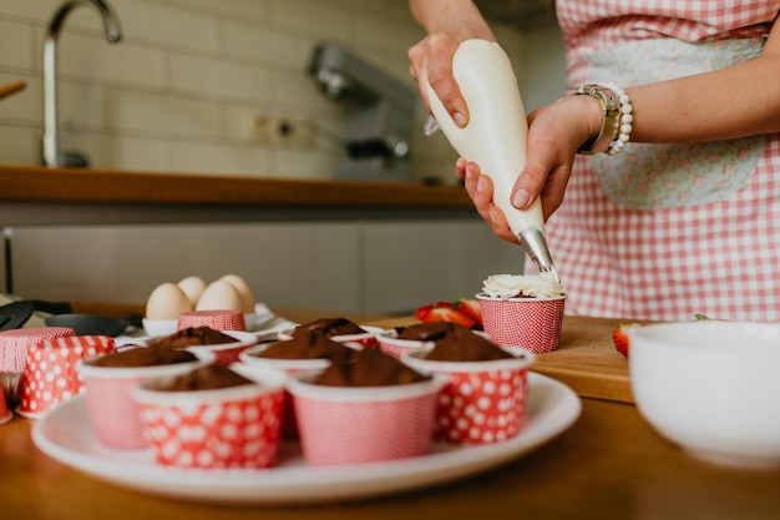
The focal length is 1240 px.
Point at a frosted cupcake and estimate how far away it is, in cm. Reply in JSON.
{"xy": [523, 311], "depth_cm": 92.7}
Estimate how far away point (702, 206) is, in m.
1.23
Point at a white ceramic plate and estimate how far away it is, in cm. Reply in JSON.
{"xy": [290, 467], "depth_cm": 67.3}
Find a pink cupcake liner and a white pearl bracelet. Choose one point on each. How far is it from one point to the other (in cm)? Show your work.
Pink cupcake liner: pixel (364, 422), depth ≈ 64.6 cm
White pearl bracelet: pixel (623, 121), depth ≈ 104.9 cm
Difference in the image plane ≈ 29.2 cm
Depth difference = 104.9 - 64.6 = 40.3 cm
Distance = sqrt(difference in the image plane^2 + depth difference^2) = sqrt(29.2^2 + 40.3^2) = 49.8 cm
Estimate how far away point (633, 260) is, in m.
1.29
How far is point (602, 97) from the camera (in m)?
1.04
